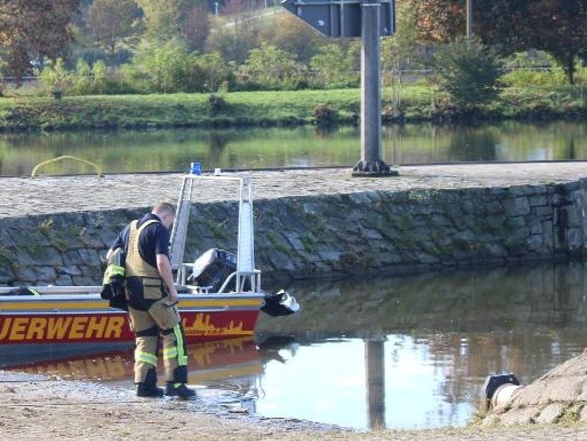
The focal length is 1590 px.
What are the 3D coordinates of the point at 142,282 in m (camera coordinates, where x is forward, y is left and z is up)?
(14.18, 1.35, -0.55)

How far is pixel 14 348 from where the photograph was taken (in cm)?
1698

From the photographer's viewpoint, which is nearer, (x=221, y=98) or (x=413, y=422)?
(x=413, y=422)

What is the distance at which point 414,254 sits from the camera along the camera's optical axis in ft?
83.0

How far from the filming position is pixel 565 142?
163 ft

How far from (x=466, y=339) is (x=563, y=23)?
5068 cm

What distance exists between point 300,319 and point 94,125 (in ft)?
141

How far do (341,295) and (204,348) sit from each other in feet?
16.5

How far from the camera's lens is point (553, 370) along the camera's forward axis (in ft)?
49.2

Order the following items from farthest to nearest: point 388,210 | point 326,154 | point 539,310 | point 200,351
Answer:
point 326,154, point 388,210, point 539,310, point 200,351

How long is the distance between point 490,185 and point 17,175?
43.6 ft

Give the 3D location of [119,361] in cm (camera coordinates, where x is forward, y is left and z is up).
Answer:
(1732, 190, -154)

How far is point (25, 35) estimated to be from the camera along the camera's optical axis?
63280mm

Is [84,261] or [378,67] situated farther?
[378,67]

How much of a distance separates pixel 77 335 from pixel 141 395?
3034 mm

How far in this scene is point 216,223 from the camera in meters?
23.5

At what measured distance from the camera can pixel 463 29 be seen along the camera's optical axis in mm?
70458

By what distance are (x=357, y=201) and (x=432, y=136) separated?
95.4 ft

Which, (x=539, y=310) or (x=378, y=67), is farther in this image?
(x=378, y=67)

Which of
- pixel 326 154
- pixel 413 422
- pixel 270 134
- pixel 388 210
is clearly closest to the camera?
pixel 413 422

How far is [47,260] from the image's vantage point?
69.8ft

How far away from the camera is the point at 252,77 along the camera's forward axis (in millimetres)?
72982

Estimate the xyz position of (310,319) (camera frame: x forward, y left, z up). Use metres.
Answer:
(20.84, -0.22, -1.29)
